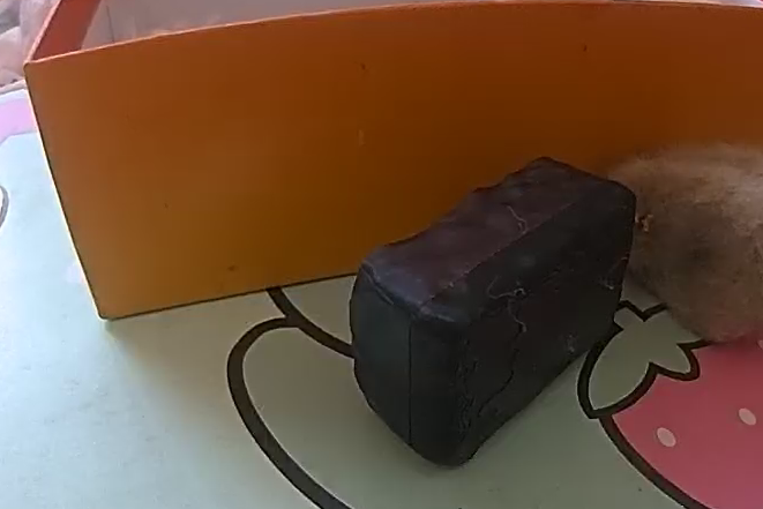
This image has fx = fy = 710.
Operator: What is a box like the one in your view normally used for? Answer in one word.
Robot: Storage
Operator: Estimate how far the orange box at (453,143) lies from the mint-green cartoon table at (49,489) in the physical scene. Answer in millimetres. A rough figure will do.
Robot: 112
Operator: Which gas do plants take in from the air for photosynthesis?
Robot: Carbon dioxide
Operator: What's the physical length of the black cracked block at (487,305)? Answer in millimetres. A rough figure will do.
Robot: 64
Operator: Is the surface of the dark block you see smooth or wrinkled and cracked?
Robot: Wrinkled and cracked
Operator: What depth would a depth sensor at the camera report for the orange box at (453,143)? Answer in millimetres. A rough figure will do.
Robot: 151
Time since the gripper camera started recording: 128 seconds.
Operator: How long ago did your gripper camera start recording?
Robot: 128 seconds
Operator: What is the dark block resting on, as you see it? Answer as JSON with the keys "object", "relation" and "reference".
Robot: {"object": "dark block", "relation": "on", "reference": "pale green printed surface"}
